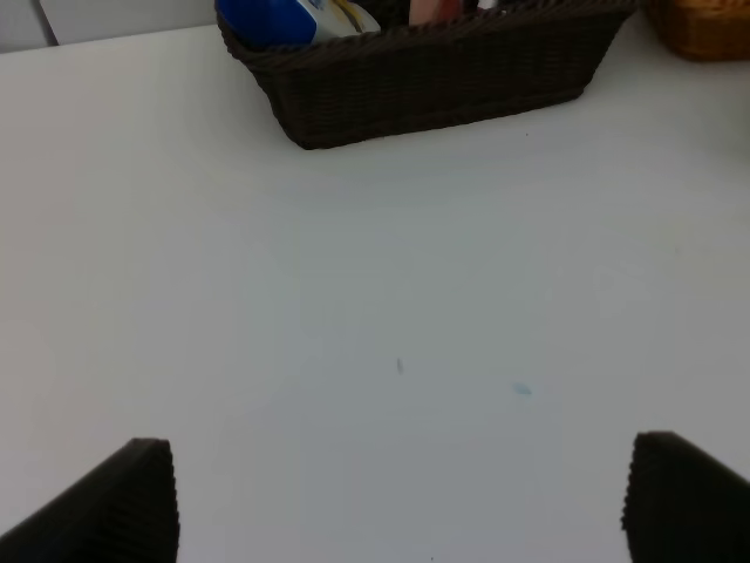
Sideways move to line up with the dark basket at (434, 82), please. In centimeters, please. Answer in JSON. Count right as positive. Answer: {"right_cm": 3.6}
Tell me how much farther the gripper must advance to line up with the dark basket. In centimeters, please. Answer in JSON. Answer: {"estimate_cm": 41.0}
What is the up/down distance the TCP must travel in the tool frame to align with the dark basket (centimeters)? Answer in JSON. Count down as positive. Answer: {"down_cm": -1.1}
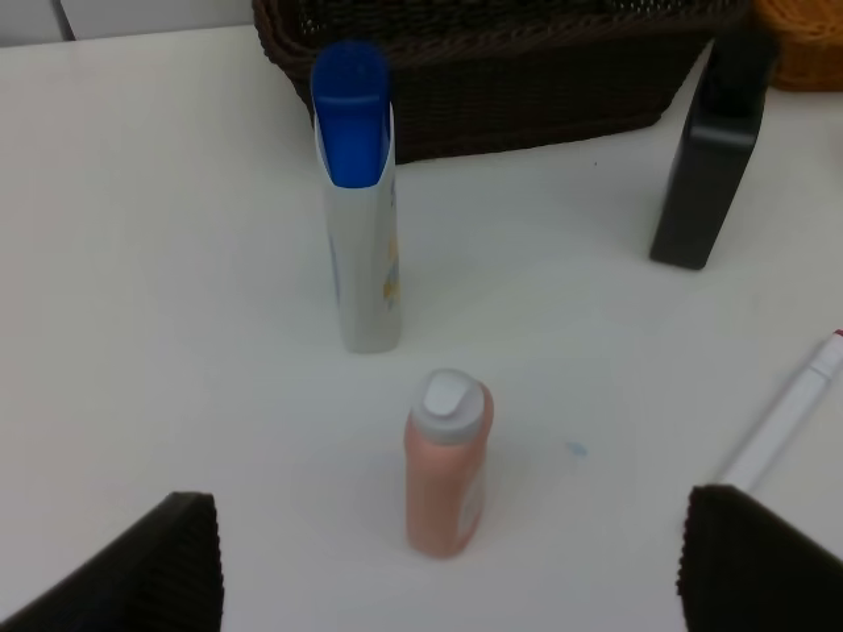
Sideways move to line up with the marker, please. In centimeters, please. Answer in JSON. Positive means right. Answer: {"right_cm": 18.7}
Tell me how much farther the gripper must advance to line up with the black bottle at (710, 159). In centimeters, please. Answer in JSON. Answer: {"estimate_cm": 31.2}
